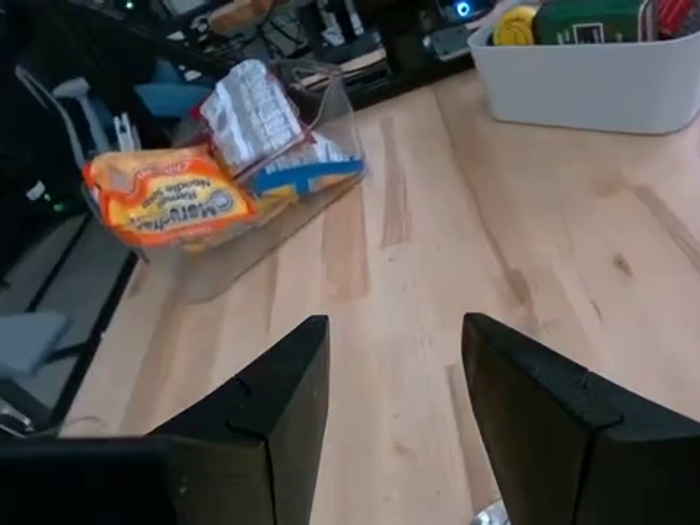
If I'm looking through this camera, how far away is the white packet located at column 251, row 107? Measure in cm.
~46.6 cm
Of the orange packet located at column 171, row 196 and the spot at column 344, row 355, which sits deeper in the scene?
the orange packet located at column 171, row 196
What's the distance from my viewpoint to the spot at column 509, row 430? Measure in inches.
~3.5 in
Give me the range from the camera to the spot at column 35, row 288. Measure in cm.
~270.3 cm
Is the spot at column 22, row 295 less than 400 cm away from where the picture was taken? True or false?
true
